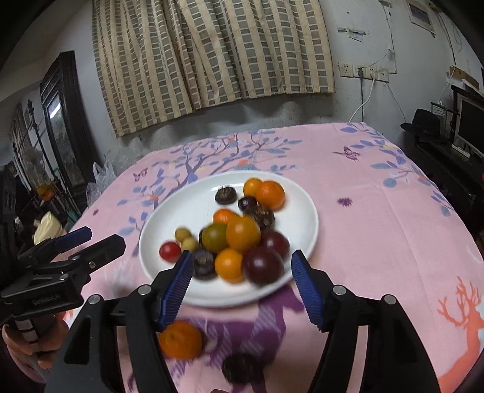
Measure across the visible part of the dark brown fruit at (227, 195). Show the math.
True span ≈ 3.7 cm
Edges: (215, 195), (236, 195)
Span in the image = 236 - 215 = 21 px
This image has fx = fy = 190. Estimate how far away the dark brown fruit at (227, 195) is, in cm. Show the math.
Distance from the camera = focal length * true span / span in the image = 190 * 3.7 / 21 = 33.5 cm
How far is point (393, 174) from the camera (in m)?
0.278
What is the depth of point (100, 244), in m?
0.109
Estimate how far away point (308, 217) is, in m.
0.239
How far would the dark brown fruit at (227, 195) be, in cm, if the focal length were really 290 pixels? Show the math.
Distance from the camera = focal length * true span / span in the image = 290 * 3.7 / 21 = 51.1 cm
